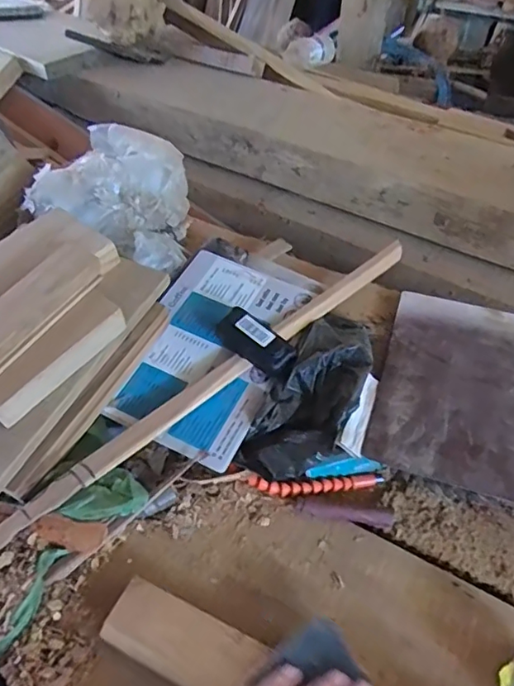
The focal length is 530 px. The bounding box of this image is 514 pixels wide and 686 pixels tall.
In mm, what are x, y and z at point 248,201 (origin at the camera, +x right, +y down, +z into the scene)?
(-20, -332, 1250)

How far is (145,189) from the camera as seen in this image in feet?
2.684

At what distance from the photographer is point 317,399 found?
66.2 cm

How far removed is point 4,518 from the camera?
55.3cm

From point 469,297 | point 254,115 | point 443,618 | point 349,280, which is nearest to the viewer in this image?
point 443,618

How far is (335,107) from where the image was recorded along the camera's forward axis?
1.197 metres

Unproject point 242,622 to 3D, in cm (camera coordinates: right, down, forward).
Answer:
(-1.5, 28.1, 53.6)

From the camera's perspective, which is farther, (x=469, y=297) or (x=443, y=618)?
(x=469, y=297)

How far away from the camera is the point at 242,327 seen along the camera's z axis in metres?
0.680

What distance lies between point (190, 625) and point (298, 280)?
480 mm

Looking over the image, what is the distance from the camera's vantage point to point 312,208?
1109 millimetres

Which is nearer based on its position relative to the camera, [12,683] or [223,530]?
[12,683]

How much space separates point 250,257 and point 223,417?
0.274 meters

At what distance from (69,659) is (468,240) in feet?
2.837

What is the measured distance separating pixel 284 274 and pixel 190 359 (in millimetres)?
205

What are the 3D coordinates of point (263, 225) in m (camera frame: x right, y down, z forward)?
(0.013, -0.240, 1.086)

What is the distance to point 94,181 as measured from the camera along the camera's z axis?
77.7 centimetres

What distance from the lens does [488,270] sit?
0.966 m

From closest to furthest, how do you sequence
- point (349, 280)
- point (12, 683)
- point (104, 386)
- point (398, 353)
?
point (12, 683) < point (104, 386) < point (398, 353) < point (349, 280)

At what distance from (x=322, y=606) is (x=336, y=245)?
0.700 m

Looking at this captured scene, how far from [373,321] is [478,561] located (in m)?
0.329

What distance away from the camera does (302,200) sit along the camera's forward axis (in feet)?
3.709

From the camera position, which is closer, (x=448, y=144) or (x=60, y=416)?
(x=60, y=416)
